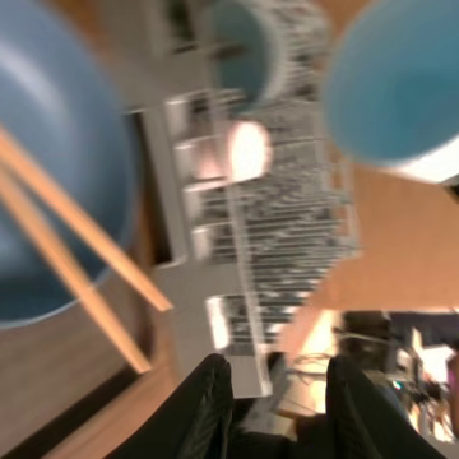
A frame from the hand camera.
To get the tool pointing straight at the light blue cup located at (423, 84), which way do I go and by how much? right 6.3cm, up 5.1cm
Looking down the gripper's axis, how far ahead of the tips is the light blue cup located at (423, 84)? 11.1cm
